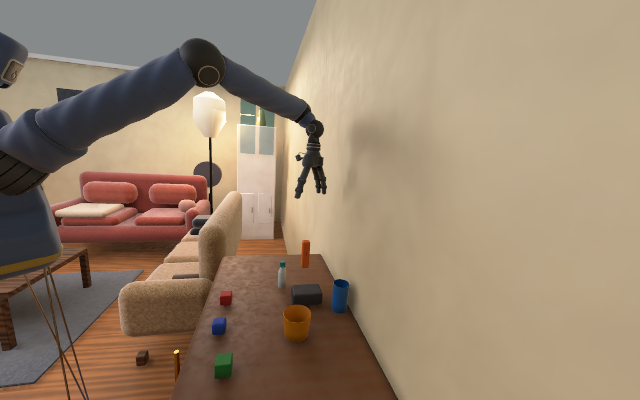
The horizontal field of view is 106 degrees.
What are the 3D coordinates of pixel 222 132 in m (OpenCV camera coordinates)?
(-1.841, -1.275, 4.613)

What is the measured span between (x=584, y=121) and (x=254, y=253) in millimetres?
3634

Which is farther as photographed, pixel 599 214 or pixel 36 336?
pixel 36 336

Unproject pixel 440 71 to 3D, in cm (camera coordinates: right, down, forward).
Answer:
(26.9, -28.7, 54.6)

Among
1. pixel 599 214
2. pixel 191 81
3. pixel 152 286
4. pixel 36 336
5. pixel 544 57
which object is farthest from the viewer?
pixel 36 336

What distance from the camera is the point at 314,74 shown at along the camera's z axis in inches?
76.72

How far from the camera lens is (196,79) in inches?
25.68

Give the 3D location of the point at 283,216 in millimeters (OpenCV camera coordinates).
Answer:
(-669, 302, 4477)

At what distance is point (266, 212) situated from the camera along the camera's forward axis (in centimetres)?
401.8

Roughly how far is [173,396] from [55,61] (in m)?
5.606

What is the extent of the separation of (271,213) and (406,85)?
11.706 ft

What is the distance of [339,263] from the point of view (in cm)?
121.7

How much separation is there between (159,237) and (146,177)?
101.6 centimetres

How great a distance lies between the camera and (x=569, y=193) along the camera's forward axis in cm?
31.1

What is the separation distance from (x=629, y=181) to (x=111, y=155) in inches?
225.80

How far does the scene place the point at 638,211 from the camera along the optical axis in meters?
0.254

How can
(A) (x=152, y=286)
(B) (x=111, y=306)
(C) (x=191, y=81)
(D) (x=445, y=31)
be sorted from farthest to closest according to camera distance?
1. (B) (x=111, y=306)
2. (A) (x=152, y=286)
3. (C) (x=191, y=81)
4. (D) (x=445, y=31)

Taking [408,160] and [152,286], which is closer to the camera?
[408,160]

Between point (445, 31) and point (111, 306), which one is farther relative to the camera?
point (111, 306)

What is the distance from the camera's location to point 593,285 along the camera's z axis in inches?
11.29

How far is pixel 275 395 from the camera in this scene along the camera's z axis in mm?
664

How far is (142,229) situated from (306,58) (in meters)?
2.818

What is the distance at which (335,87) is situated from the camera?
4.456 ft
